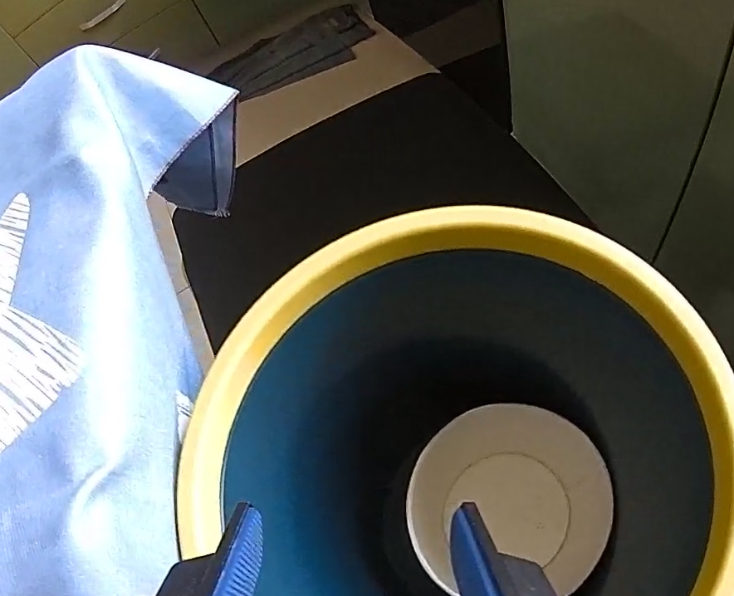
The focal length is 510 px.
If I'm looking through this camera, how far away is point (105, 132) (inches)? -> About 10.2 inches
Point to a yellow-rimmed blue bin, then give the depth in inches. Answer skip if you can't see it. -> (277, 312), 9.2 inches
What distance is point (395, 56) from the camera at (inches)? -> About 51.0 inches
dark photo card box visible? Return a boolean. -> False
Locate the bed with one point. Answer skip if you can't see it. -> skip
